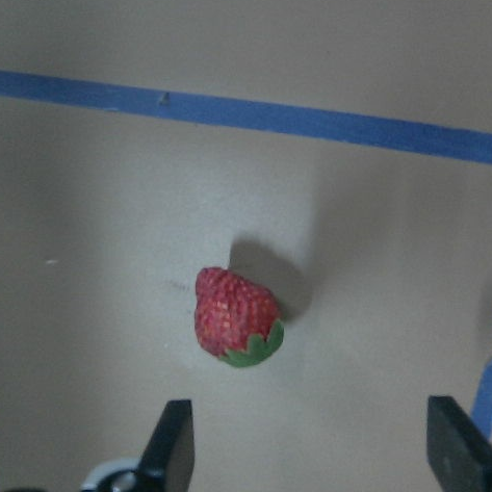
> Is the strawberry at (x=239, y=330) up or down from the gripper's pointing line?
Up.
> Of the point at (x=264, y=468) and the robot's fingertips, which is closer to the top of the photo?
The robot's fingertips.
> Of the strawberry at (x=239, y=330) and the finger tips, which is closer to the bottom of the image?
The finger tips.
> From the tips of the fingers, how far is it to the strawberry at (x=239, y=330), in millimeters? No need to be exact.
Approximately 38 mm.
